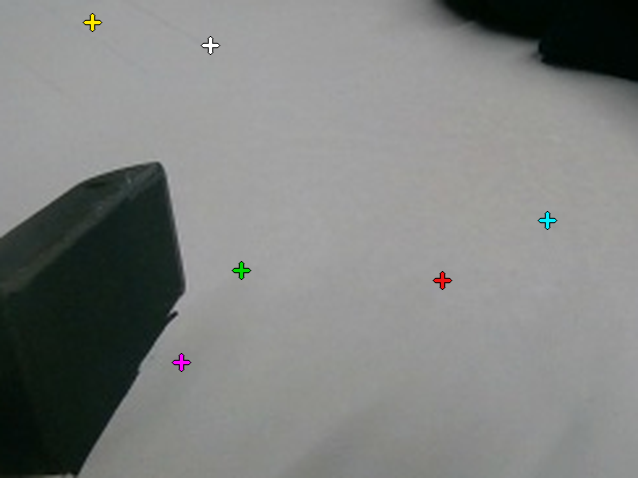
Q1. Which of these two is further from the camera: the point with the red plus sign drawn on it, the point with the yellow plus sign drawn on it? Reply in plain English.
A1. For the point with the red plus sign drawn on it versus the point with the yellow plus sign drawn on it, the deeper object is the point with the yellow plus sign drawn on it.

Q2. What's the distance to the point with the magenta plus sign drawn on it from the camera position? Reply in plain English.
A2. The point with the magenta plus sign drawn on it appears at a camera distance of 5.6 in.

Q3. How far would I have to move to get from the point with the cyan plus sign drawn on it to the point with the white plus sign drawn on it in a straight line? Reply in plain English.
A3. From the point with the cyan plus sign drawn on it to the point with the white plus sign drawn on it it is 6.3 in.

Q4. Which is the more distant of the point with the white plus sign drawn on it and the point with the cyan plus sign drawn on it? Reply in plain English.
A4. Between the point with the white plus sign drawn on it and the point with the cyan plus sign drawn on it, the more distant from the lens is the point with the white plus sign drawn on it.

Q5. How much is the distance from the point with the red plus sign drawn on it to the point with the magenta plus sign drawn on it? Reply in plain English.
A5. Taking depth into account, the point with the red plus sign drawn on it and the point with the magenta plus sign drawn on it are 2.8 in apart.

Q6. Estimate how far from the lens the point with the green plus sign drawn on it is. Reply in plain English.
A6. The distance between the lens and the point with the green plus sign drawn on it is 6.4 in.

